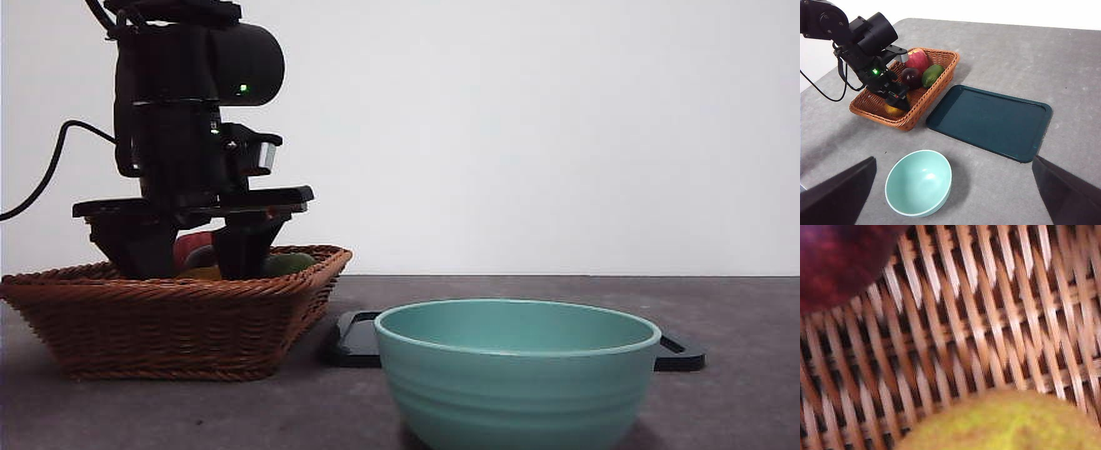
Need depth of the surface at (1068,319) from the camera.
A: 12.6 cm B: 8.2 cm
A
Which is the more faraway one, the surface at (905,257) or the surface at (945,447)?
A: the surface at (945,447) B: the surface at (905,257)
B
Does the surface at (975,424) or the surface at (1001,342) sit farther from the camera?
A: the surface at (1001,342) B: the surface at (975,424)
A
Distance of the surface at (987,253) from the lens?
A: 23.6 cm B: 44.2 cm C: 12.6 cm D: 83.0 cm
C
